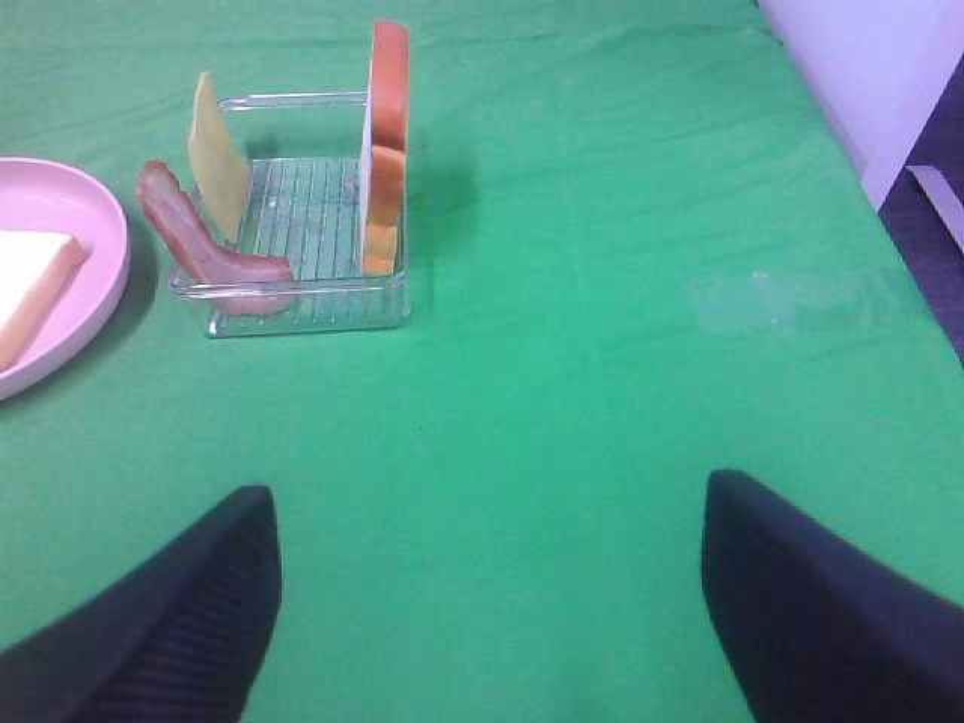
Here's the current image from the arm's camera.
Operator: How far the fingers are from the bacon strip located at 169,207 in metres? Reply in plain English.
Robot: Distance is 0.373 metres.
